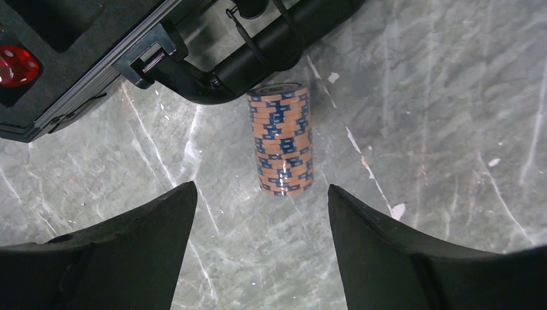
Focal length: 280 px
Say how far the tool tip is from the red dice. I need it in centimetres. Tell me briefly.
Straight-line range from the fingertips to the red dice: 15.6 cm.
